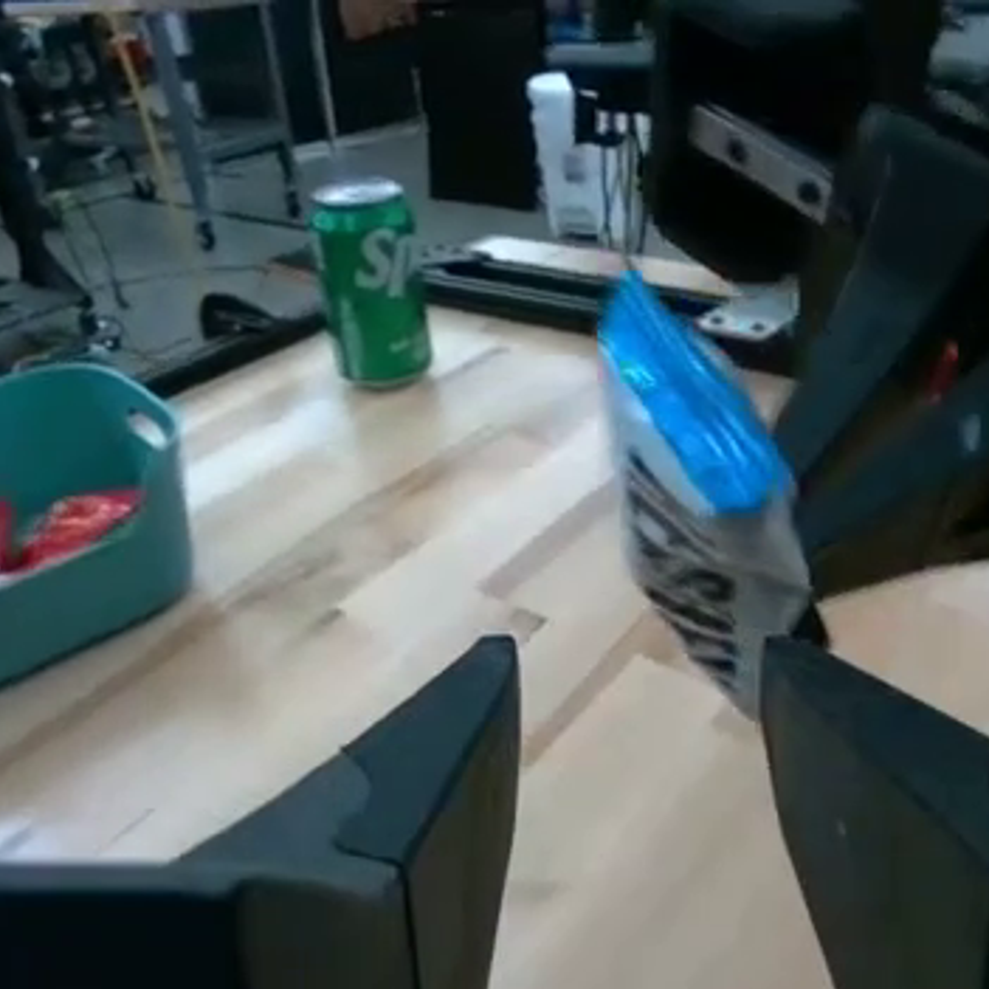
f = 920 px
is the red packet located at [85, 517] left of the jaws yes
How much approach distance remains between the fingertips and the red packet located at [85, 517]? 0.306m
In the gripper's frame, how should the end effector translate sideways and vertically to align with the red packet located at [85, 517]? 0.236m left and 0.092m down
